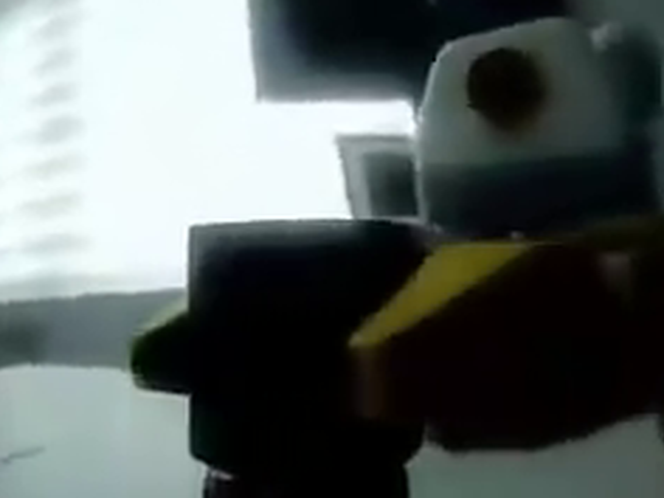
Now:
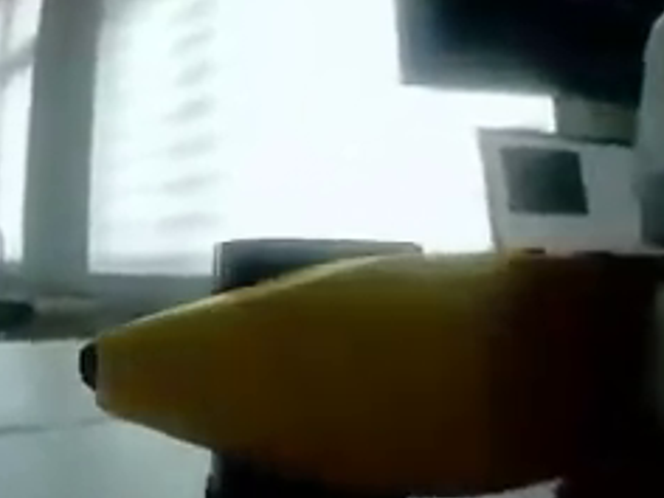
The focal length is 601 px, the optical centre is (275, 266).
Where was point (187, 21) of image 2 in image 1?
[50, 38]
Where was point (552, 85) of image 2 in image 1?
[410, 90]
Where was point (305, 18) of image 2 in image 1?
[164, 31]
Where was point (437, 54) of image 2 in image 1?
[294, 65]
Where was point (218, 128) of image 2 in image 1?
[82, 146]
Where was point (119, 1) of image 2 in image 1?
out of view
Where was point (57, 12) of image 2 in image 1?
out of view
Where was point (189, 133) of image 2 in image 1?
[55, 154]
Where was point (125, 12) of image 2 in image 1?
out of view
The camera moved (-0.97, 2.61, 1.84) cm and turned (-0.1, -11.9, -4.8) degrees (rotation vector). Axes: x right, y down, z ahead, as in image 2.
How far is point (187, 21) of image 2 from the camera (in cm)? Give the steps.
Match in image 1: (50, 38)
Lens distortion: too large to triangulate
Depth by eye ≈ 201.0 cm
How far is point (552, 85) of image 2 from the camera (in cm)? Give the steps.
Match in image 1: (410, 90)
Lens distortion: too large to triangulate
Depth by eye ≈ 87.2 cm
